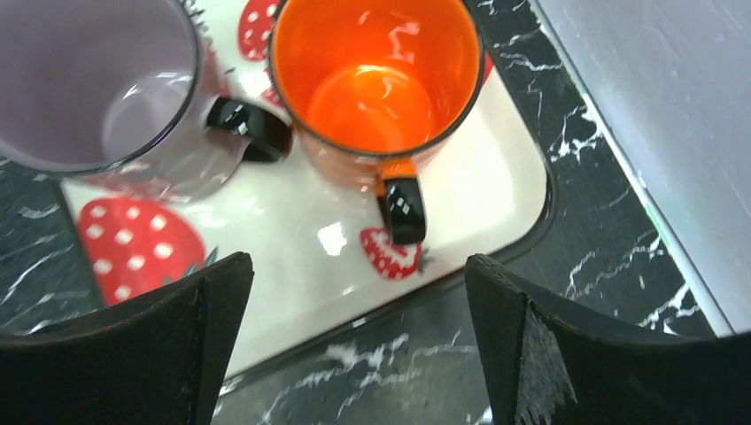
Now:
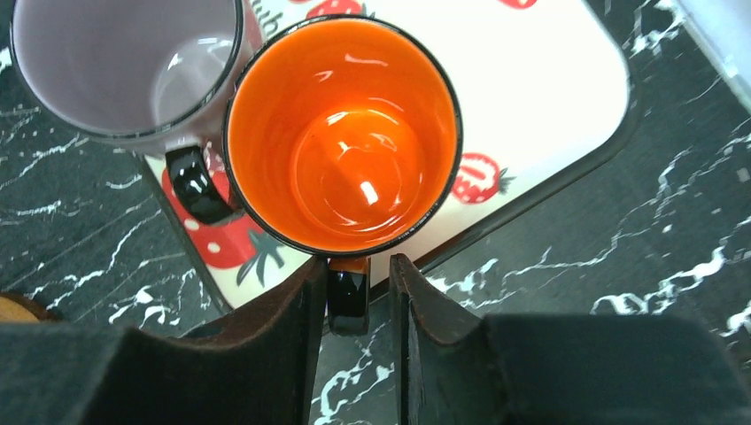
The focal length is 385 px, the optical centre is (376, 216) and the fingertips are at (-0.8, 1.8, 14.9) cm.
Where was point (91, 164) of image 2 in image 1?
[8, 187]
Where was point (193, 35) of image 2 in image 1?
[152, 70]
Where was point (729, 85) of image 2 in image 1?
[638, 196]
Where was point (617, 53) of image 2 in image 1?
[540, 157]
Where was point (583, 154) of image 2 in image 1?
[500, 245]
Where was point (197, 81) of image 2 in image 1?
[156, 109]
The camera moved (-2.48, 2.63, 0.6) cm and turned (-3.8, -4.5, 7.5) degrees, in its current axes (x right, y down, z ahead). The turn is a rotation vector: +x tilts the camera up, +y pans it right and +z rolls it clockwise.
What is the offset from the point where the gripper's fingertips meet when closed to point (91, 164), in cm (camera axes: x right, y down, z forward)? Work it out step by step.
Match in image 1: (8, 187)
Lens distortion: small
Without the rotation = (8, 187) rotated by (3.8, 4.5, -7.5) degrees = (59, 207)
Parallax in y = 207 − 164 = 43 px
Pixels from centre = 207 − 216 = -9 px
Depth = (focal length × move down − pixels from centre × move ahead) ÷ parallax = (385 × 2.63 − (-9) × 0.6) ÷ 43 = (1012.55 − (-5.4)) ÷ 43 = 1017.95 ÷ 43 = 23.7 cm
Right of the camera ≈ -17.8 cm
Down from the camera ≈ -3.3 cm
From the fingertips = (right, down, depth) − fingertips = (-17.8, -3.3, 23.7) − (-0.8, 1.8, 14.9) = (-17.0, -5.1, 8.8) cm
Would closing now pinch that exact spot? no
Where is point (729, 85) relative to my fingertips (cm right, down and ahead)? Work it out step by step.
Match in image 1: (638, 196)
Lens distortion: small
Without the rotation = (638, 196) rotated by (3.8, 4.5, -7.5) degrees = (680, 130)
Parallax in x = 680 − 729 = -49 px
Pixels from centre = 680 − 376 = 304 px
Depth = (focal length × move right − pixels from centre × move ahead) ÷ parallax = (385 × (-2.48) − 304 × 0.6) ÷ (-49) = (-954.8 − 182.4) ÷ (-49) = -1137.2 ÷ (-49) = 23.2 cm
Right of the camera ≈ 21.5 cm
Down from the camera ≈ -8.0 cm
From the fingertips = (right, down, depth) − fingertips = (21.5, -8.0, 23.2) − (-0.8, 1.8, 14.9) = (22.3, -9.8, 8.3) cm
Would closing now pinch that exact spot? no
